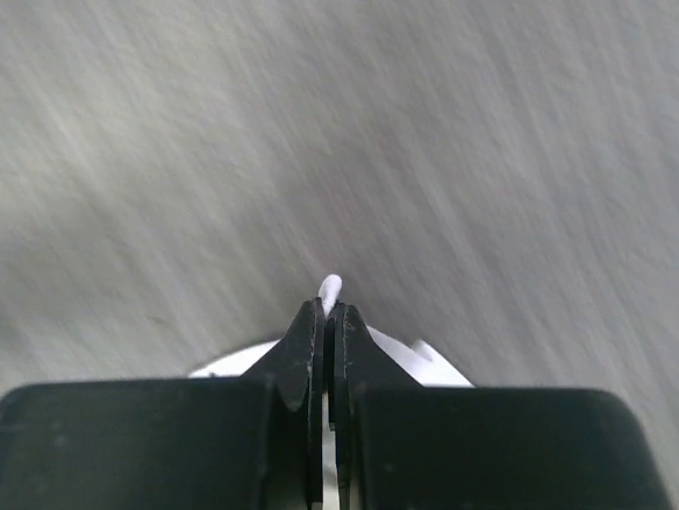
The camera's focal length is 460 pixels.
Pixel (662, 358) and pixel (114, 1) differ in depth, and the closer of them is pixel (114, 1).
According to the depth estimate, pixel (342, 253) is six inches from the camera.
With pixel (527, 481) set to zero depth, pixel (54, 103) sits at four inches.
